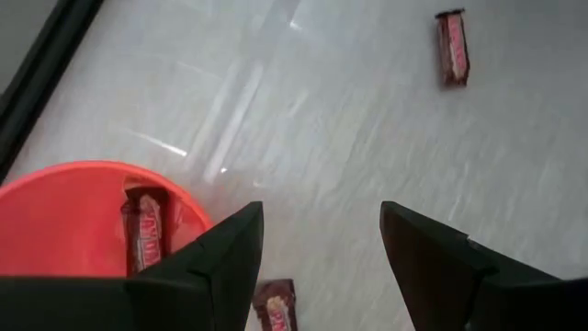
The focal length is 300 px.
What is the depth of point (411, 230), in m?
0.084
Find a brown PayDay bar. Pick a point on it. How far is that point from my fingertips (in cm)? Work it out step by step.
Where the fingertips would meet: at (324, 220), depth ≈ 11.0 cm
Brown PayDay bar: at (450, 18), depth ≈ 33.1 cm
Ahead = object depth − fingertip depth = 33.1 − 11.0 = 22.1 cm
Right of the fingertips ≈ 16.3 cm
Down from the fingertips ≈ -18.7 cm
Total distance = √(ahead² + right² + down²) = √(22.1² + 16.3² + (-18.7)²) = 33.2 cm
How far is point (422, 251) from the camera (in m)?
0.079
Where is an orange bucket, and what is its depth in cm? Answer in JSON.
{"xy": [62, 231], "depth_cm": 22.6}
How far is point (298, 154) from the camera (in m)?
0.309
